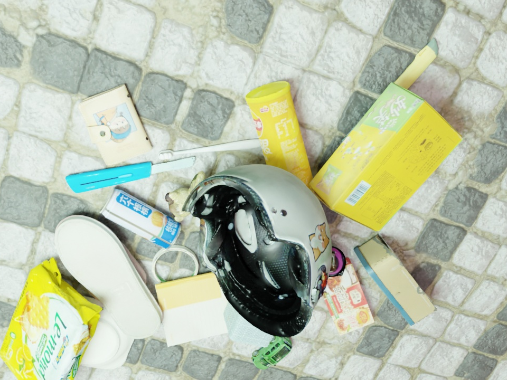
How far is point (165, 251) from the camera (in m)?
0.890
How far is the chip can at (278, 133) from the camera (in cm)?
79.1
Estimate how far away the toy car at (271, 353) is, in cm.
98.2
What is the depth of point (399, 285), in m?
0.866
